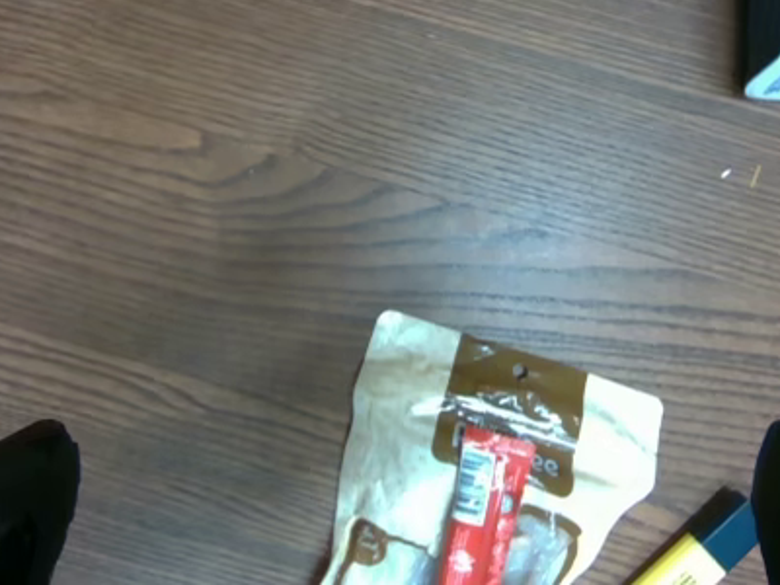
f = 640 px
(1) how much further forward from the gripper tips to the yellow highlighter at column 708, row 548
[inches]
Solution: About 5.6 inches.
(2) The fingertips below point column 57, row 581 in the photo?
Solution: No.
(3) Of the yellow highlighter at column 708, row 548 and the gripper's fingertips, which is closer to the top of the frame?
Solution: The gripper's fingertips.
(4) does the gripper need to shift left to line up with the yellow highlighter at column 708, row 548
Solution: No.
